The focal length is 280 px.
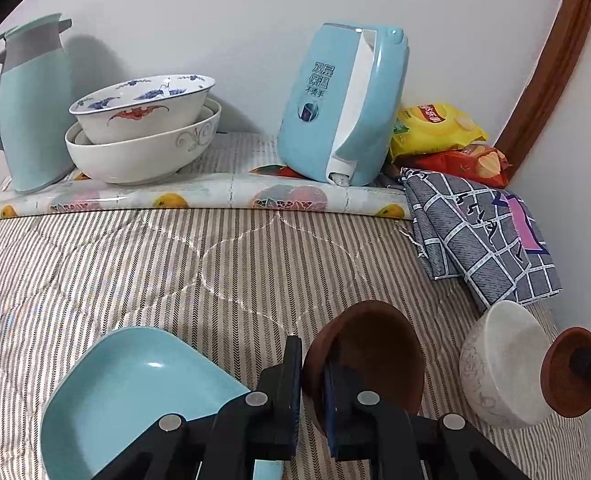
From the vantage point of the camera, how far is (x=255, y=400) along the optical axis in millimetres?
71

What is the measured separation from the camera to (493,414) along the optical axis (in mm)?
140

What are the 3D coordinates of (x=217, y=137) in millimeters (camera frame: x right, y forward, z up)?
(-118, 394, 158)

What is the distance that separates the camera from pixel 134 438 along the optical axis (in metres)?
0.124

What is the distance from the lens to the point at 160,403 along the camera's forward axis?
144 millimetres

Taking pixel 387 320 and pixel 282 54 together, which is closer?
pixel 387 320

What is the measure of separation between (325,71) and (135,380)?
1.082 feet

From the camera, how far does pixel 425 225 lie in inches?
11.30

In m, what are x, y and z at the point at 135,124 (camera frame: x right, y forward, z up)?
(-0.151, 0.216, 0.113)

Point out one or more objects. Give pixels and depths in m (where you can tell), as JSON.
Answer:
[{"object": "white bowl", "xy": [502, 362], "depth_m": 0.209}, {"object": "teal jug", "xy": [29, 104]}, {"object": "brown bowl", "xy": [375, 353], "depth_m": 0.128}, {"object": "folded checked cloth", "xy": [482, 235]}, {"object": "rolled floral mat", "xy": [196, 197], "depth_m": 0.267}, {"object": "blue kettle", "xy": [341, 104], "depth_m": 0.269}]

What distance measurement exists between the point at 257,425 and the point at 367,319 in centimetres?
7.2

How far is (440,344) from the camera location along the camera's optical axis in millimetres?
225

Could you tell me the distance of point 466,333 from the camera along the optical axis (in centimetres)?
23.7

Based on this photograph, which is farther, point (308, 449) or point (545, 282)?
point (545, 282)

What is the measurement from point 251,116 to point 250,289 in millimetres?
299

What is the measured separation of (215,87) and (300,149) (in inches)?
7.17

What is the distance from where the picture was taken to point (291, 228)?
0.287 meters

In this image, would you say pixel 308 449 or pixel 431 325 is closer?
pixel 308 449
